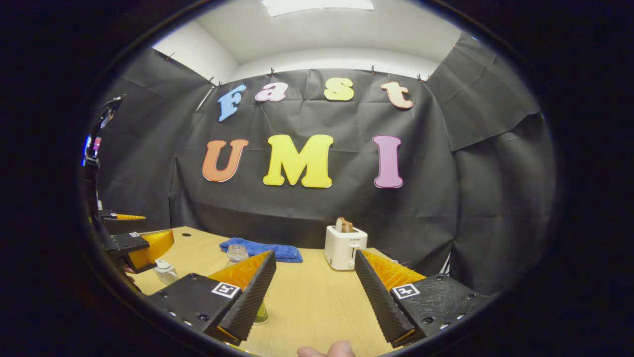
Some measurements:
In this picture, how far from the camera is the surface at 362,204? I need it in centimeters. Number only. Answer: 66.4
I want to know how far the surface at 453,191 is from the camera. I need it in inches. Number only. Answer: 22.4
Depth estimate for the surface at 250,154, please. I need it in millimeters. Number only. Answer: 756
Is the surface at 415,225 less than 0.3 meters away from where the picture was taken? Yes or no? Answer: no
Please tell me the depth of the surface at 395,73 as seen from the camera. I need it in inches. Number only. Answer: 33.8
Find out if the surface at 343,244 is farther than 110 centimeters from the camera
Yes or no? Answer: no
